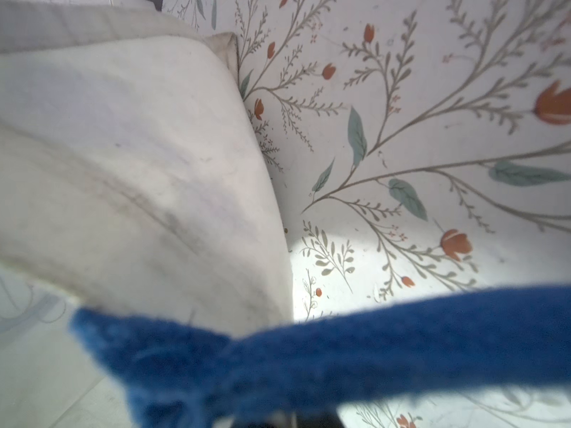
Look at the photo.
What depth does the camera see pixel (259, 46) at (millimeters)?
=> 183
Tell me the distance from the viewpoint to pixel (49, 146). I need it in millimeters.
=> 68
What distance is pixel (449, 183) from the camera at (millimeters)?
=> 98
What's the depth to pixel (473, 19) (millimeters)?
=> 82
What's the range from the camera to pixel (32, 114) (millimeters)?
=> 68
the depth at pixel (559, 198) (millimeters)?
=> 74
